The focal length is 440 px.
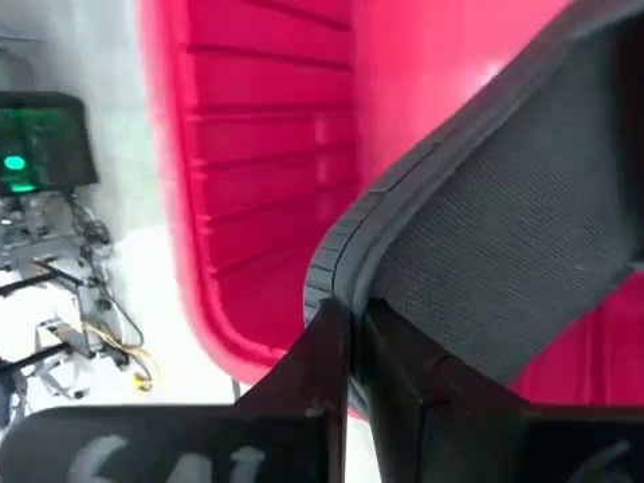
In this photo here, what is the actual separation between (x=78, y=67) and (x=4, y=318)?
181.6cm

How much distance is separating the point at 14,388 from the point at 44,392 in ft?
1.563

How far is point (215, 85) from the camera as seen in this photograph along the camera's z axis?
0.246 meters

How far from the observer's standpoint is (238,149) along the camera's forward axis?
0.269 meters

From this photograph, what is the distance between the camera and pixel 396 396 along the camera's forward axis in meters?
0.071

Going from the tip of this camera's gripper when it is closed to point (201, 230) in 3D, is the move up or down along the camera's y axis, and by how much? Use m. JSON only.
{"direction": "up", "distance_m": 0.027}

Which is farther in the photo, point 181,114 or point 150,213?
point 150,213

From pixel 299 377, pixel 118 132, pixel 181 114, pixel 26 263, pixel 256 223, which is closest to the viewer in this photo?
pixel 299 377

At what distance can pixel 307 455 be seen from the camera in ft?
0.114

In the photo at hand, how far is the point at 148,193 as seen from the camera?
2.198 m

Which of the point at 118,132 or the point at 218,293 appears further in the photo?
the point at 118,132

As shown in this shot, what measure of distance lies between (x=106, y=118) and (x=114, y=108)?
10.3cm

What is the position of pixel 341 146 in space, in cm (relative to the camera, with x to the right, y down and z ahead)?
(1.6, -8.1, 37.3)

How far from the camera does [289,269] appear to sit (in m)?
0.320

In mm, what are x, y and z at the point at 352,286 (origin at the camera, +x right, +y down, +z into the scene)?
(7, 11, 102)

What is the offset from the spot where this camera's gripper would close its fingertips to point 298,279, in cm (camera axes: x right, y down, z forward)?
(-2.7, 0.8, 21.2)

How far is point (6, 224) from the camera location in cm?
246.6

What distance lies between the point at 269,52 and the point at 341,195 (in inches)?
5.43

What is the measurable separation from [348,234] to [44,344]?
3708 mm

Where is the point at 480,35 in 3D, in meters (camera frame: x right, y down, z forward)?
(0.117, -0.152, 0.321)

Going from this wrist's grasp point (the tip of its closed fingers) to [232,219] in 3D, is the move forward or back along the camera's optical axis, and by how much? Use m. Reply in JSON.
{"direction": "forward", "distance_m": 0.164}

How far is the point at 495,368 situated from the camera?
15.9 centimetres

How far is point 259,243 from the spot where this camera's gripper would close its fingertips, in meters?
0.195

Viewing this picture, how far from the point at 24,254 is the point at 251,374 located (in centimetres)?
287.1

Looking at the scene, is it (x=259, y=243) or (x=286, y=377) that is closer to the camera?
(x=286, y=377)

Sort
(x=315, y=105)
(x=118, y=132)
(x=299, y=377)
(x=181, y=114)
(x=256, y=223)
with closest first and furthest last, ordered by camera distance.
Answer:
1. (x=299, y=377)
2. (x=181, y=114)
3. (x=256, y=223)
4. (x=315, y=105)
5. (x=118, y=132)

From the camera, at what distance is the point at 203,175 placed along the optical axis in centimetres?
25.0
